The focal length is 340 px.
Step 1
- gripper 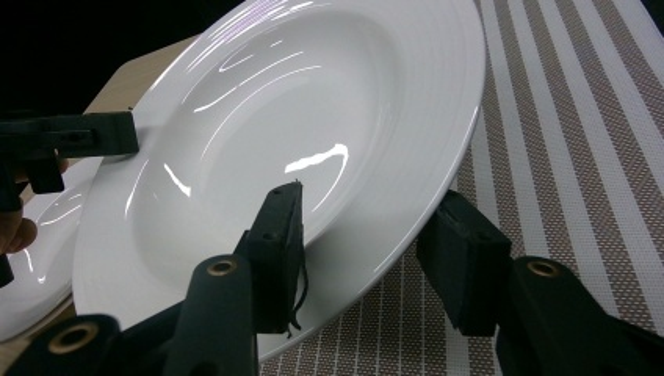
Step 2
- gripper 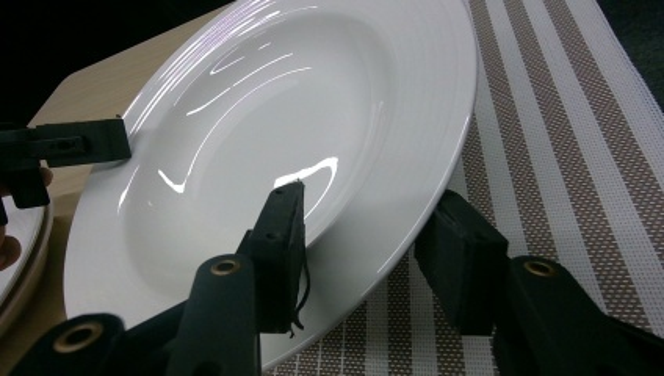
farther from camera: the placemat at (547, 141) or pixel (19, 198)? pixel (19, 198)
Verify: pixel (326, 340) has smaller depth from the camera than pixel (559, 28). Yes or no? yes
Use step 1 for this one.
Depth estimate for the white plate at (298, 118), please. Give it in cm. 18.2
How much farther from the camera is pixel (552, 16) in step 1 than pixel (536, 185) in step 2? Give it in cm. 11.2
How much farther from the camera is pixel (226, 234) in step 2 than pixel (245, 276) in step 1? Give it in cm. 9.9
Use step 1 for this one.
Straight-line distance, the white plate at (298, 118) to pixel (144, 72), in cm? 58.0
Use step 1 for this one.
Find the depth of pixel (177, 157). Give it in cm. 20.2
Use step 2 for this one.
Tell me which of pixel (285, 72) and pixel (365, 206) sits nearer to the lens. pixel (365, 206)
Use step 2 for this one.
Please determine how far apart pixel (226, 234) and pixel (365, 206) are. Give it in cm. 9.7
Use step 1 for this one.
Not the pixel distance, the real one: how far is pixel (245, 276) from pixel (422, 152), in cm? 5.3
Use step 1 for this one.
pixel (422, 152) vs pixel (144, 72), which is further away pixel (144, 72)
